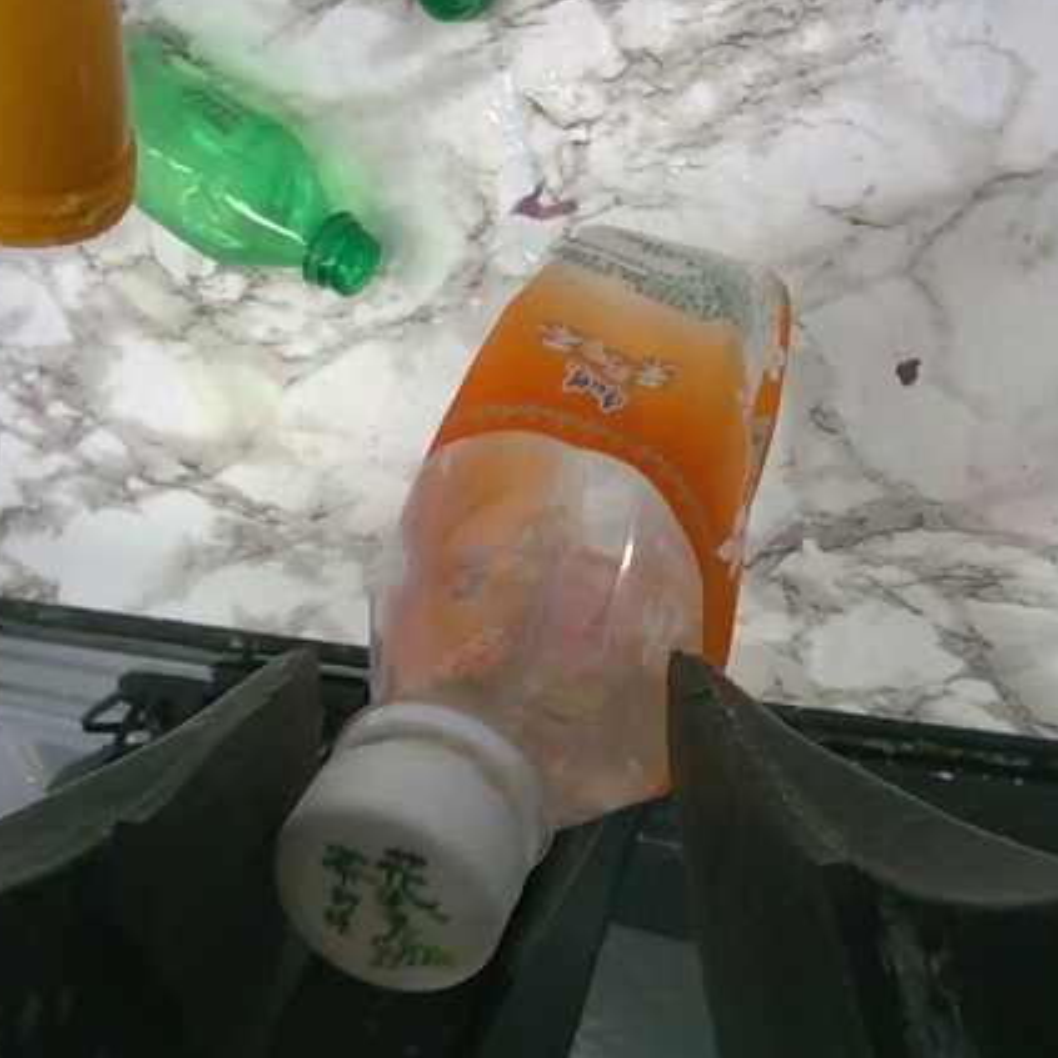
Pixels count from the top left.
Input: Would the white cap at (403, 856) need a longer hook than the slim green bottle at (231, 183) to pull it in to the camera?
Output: no
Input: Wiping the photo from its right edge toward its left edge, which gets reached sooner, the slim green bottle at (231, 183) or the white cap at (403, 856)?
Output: the white cap
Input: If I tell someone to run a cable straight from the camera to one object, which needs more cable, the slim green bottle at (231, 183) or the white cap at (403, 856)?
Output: the slim green bottle
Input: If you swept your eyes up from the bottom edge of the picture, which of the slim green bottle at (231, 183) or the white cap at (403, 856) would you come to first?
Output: the white cap
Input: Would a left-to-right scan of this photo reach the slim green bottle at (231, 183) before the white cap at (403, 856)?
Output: yes
